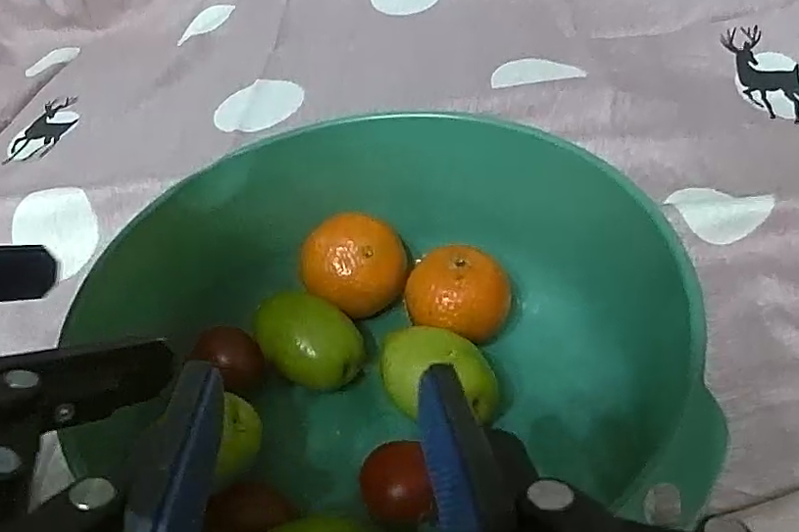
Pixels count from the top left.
Determine whether the green apple @ (315,347) is narrower than 3 inches. Format: JSON

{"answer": true}

The green bowl @ (598,356) and the brown fruit @ (238,377): distance? Give it in inches. Format: JSON

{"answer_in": 5.7}

